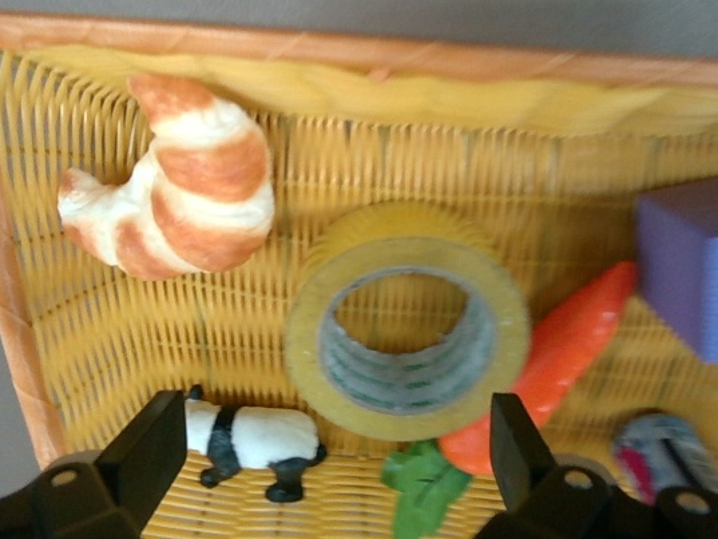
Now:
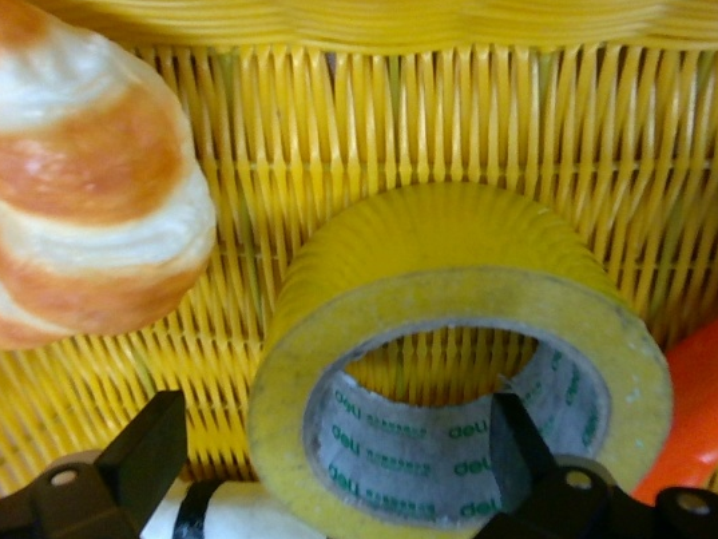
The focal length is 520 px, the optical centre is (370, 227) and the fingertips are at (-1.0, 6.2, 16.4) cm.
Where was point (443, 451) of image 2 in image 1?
[399, 377]
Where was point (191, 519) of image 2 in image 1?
[224, 425]
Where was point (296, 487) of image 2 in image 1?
[309, 376]
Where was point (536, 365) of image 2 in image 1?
[461, 324]
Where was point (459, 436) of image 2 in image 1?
[411, 370]
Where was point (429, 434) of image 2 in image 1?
[391, 368]
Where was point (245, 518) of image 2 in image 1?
[261, 424]
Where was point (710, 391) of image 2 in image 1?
[562, 337]
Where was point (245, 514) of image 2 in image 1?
[261, 422]
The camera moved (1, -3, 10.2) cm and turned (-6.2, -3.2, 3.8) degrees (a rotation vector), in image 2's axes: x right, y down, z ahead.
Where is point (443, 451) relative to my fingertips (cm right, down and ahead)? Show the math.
In image 1: (399, 377)
Lens distortion: small
Corrected for the turn = (399, 377) rotated by (6.2, 3.2, -3.8) degrees = (435, 315)
Shift in y = 315 - 451 = -136 px
Pixels from centre = 315 - 227 = 88 px
Depth = (focal length × move down - pixels from centre × move ahead) / shift = (520 × (-3) - 88 × 10.2) / (-136) = (-1560 - 897.6) / (-136) = -2457.6 / (-136) = 18.1 cm
Right of the camera = (x - centre x) × depth / focal length = (443 - 370) × 18.1 / 520 = 2.5 cm
Down from the camera = (y - centre y) × depth / focal length = (451 - 227) × 18.1 / 520 = 7.8 cm
Offset = (right, down, depth) - fingertips = (2.5, 7.8, 18.1) - (-1.0, 6.2, 16.4) = (3.5, 1.6, 1.7) cm
Between the fingers? no
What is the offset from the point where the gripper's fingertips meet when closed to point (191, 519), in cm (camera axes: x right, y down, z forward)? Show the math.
In image 1: (224, 425)
Lens distortion: small
Corrected for the turn = (224, 425) rotated by (6.2, 3.2, -3.8) degrees = (270, 369)
Shift in y = 369 - 519 = -150 px
Pixels from centre = 369 - 227 = 142 px
Depth = (focal length × move down - pixels from centre × move ahead) / shift = (520 × (-3) - 142 × 10.2) / (-150) = (-1560 - 1448.4) / (-150) = -3008.4 / (-150) = 20.1 cm
Right of the camera = (x - centre x) × depth / focal length = (191 - 370) × 20.1 / 520 = -6.9 cm
Down from the camera = (y - centre y) × depth / focal length = (519 - 227) × 20.1 / 520 = 11.3 cm
Offset = (right, down, depth) - fingertips = (-6.9, 11.3, 20.1) - (-1.0, 6.2, 16.4) = (-5.9, 5.1, 3.7) cm
Between the fingers? no
